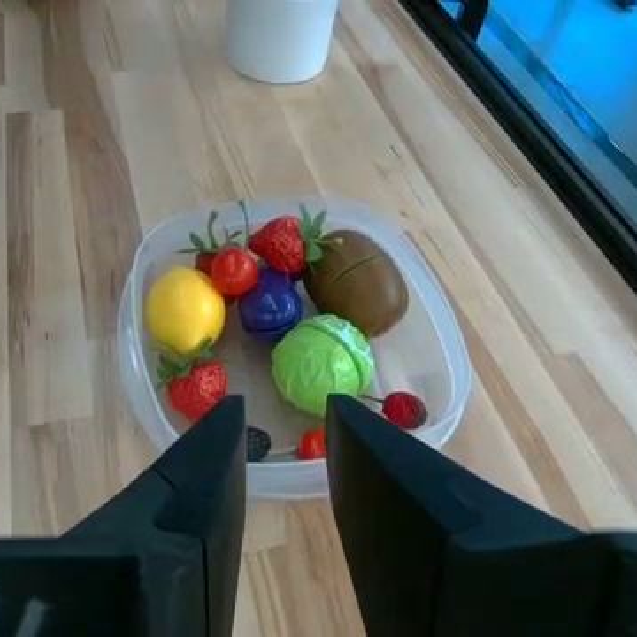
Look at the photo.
If the image were rotated 180 degrees in its own plane, which side of the lemon located at (183, 301) would the round green fruit located at (321, 356) be on, right or left? left
Someone meant to say 'the left one' of the round green fruit located at (321, 356) and the lemon located at (183, 301), as the camera sees them, but said 'the right one' by mistake. Which did they intend, the round green fruit located at (321, 356) or the lemon located at (183, 301)? the lemon
